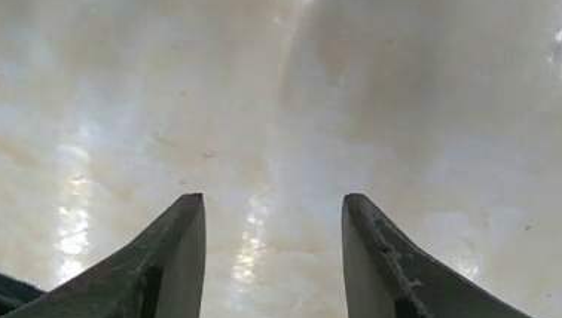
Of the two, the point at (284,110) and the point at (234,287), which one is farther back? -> The point at (234,287)
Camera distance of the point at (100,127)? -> About 21.2 centimeters
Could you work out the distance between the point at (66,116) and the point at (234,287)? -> About 8.4 centimeters
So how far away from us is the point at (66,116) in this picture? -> About 21.4 centimeters
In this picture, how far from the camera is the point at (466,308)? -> About 8.4 centimeters
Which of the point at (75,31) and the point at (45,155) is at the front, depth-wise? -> The point at (75,31)
